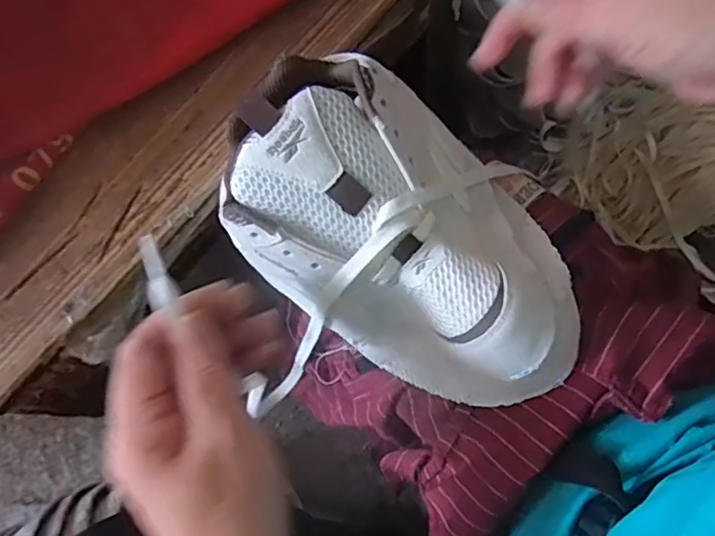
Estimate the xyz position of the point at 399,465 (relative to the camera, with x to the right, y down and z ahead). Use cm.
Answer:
(2.9, 13.4, 40.3)

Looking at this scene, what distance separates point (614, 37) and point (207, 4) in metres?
0.251

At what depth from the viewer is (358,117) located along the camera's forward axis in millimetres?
310

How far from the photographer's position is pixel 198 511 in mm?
246

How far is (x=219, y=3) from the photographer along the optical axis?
0.386 metres

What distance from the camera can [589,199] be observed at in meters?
0.709

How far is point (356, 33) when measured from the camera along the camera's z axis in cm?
38.6

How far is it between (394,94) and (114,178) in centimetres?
18.1

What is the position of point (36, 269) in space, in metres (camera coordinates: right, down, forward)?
(-0.189, 0.001, 0.369)

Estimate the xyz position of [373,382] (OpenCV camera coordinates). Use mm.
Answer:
(11, 75, 394)

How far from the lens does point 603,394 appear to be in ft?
1.070

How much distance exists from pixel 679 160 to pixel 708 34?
439 mm

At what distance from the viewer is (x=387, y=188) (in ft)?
1.008

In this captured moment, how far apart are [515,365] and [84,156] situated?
285mm

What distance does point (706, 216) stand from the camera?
0.662 metres

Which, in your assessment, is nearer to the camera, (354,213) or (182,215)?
(354,213)

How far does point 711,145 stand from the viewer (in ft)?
2.005

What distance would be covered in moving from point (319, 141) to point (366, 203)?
3.9cm

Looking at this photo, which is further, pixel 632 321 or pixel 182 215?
pixel 182 215

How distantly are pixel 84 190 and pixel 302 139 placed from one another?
15.9cm

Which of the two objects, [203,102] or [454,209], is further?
[203,102]
